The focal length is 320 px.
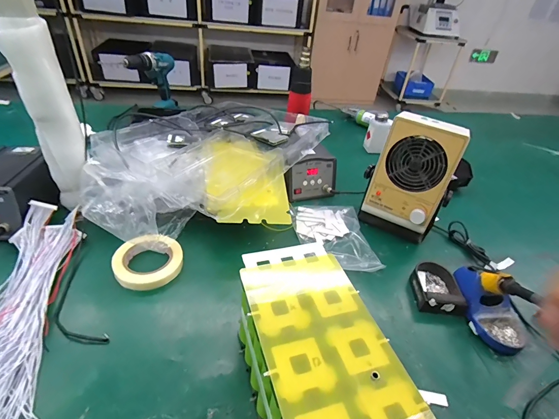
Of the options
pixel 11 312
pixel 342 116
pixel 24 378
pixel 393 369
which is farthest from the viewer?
pixel 342 116

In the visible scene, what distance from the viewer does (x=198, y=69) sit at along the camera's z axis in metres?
2.538

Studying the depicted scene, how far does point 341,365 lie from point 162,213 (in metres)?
0.399

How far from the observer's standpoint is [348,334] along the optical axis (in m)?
0.356

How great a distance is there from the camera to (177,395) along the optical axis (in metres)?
0.417

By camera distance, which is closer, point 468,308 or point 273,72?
point 468,308

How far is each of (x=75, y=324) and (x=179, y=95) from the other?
8.104ft

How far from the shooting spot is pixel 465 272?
0.583 meters

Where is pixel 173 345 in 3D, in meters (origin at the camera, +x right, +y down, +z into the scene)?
(-0.156, 0.201, 0.468)

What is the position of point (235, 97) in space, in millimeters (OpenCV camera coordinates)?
(-366, -937, 2652)

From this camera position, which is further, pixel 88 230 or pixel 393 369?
pixel 88 230

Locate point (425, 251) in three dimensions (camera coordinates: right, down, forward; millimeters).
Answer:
(315, 90, 683)

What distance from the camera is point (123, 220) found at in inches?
21.50

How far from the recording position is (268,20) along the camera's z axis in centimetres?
235.0

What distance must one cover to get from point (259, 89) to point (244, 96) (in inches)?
5.21

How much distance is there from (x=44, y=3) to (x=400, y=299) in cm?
278.0

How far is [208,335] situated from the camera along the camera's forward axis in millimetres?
486

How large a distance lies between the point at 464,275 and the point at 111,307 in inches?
24.14

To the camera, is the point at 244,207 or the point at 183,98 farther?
the point at 183,98

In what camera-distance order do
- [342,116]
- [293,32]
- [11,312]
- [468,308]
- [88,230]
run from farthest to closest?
[293,32], [342,116], [88,230], [468,308], [11,312]

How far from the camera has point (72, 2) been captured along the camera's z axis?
214.8cm

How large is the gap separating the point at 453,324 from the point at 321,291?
0.292m

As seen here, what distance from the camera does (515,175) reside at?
990 millimetres
